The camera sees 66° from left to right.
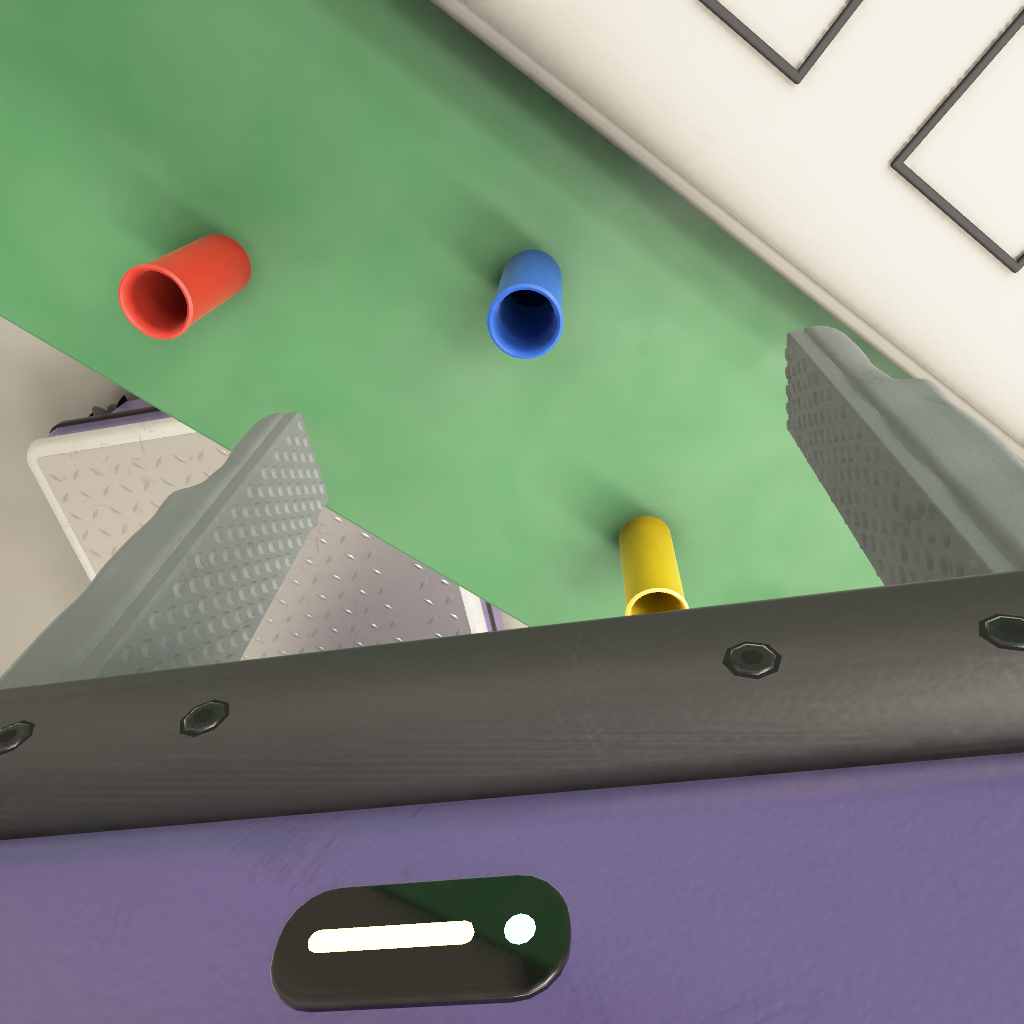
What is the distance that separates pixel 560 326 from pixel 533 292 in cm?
5.3

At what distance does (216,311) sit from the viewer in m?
0.303

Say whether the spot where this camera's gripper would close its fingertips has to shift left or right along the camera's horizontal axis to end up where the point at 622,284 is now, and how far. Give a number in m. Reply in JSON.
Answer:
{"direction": "right", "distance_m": 0.033}

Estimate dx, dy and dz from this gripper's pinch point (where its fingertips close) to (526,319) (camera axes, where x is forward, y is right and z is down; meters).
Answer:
(0.093, -0.002, -0.046)

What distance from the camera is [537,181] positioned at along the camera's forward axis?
0.273 meters

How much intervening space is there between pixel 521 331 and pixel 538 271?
0.020 meters

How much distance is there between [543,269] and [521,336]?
0.024 metres

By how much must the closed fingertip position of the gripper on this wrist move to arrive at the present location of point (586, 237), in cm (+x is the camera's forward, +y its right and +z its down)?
(9.7, 2.0, -7.6)

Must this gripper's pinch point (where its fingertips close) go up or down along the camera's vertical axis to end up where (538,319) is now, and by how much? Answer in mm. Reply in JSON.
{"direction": "up", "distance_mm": 46}

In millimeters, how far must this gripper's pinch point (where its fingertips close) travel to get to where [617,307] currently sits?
125

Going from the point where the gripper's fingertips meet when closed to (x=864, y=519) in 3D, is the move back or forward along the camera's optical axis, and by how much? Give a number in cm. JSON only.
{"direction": "back", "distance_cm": 5.3}

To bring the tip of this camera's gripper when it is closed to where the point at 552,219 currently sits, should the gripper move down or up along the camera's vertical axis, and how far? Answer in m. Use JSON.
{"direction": "up", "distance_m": 0.082}

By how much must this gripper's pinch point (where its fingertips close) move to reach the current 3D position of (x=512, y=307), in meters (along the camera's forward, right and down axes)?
(0.098, -0.007, -0.052)

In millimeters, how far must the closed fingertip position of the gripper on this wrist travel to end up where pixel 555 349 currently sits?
125

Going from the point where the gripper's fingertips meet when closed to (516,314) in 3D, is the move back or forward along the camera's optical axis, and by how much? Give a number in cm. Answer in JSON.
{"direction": "forward", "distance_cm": 9.5}

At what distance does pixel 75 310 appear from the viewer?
30.6 centimetres

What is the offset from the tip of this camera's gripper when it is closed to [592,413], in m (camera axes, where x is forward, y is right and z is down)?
(0.129, 0.025, -0.018)

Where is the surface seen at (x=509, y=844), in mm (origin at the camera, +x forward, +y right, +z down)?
(55, 0, 23)

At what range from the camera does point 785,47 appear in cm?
24.3

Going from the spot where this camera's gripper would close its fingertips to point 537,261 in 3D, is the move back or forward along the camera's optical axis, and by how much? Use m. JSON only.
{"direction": "forward", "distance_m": 0.084}
